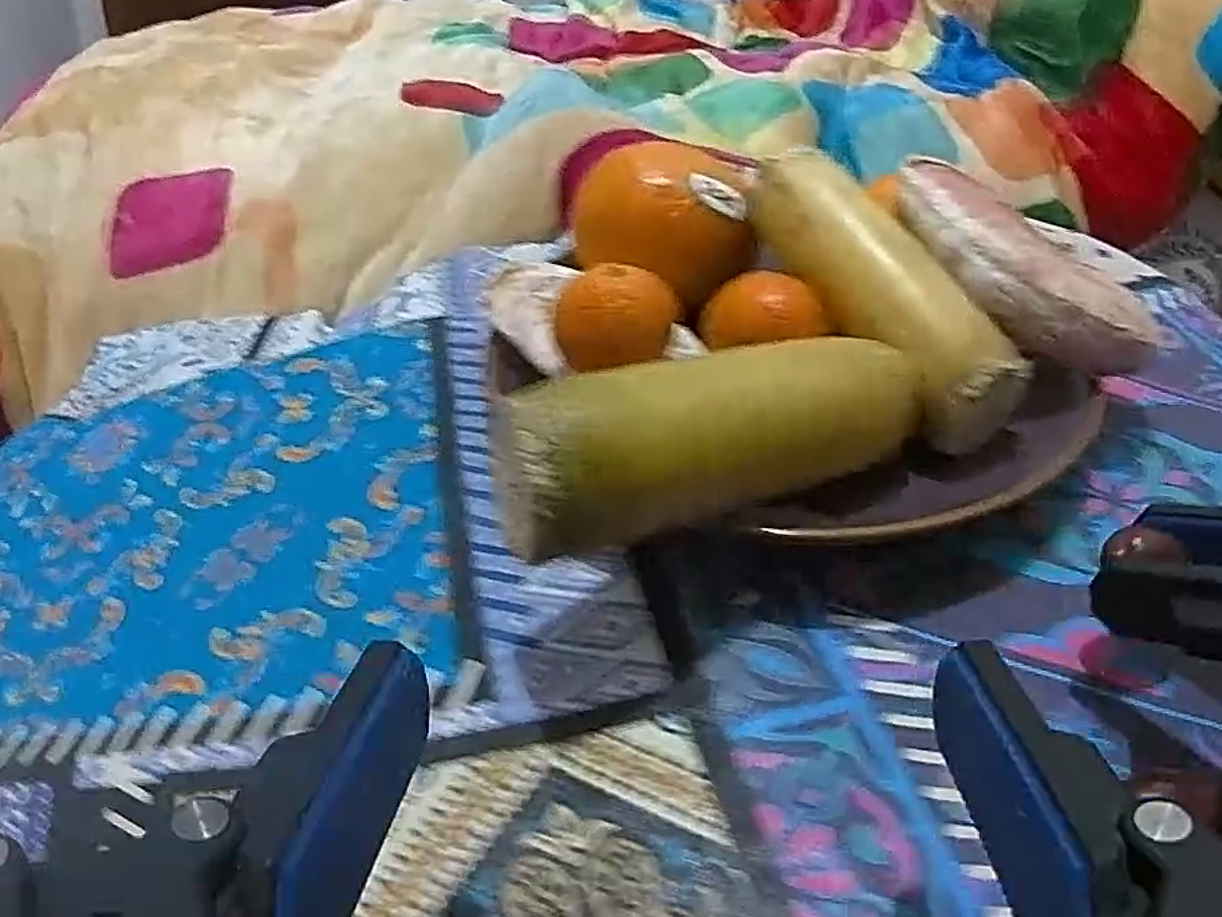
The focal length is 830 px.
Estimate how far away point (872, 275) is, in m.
0.220
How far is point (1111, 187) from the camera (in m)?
0.562
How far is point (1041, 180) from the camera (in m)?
0.551
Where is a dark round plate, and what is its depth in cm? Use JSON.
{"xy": [922, 490], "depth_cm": 20.9}
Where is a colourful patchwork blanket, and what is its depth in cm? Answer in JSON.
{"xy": [223, 164], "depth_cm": 47.2}
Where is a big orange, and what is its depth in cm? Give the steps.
Position in the image: (654, 205)
Edge pixels: (583, 182), (753, 257)
Size in the image = √((753 - 583)² + (257 - 182)²) = 186 px
True size ≈ 6.1 cm
Distance = focal length × true size / size in the image = 830 × 6.1 / 186 = 27.2 cm
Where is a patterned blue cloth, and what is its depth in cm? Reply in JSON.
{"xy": [193, 557], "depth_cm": 20.5}
